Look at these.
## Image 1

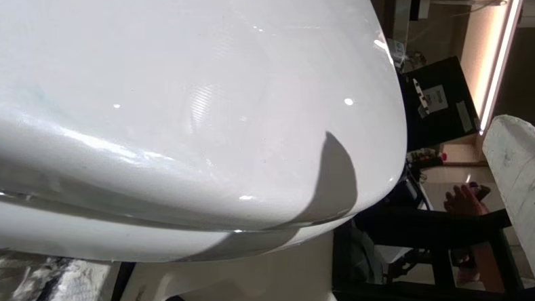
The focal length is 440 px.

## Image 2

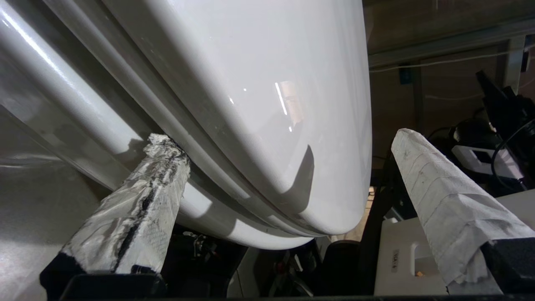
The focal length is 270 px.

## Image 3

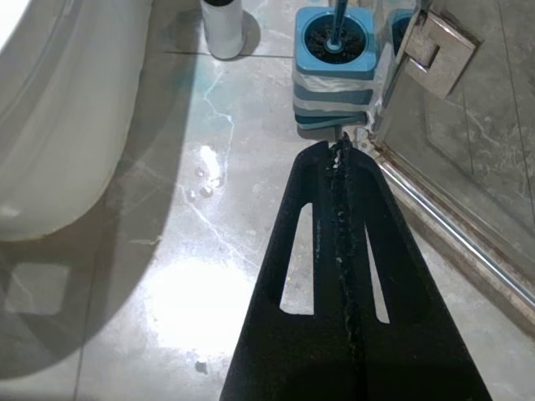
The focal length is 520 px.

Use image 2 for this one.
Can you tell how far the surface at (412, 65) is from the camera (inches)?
44.6
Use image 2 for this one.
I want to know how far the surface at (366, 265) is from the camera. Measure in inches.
17.4
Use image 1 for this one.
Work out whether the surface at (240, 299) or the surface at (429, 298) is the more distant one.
surface at (240, 299)
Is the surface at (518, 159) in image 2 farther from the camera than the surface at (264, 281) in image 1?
yes
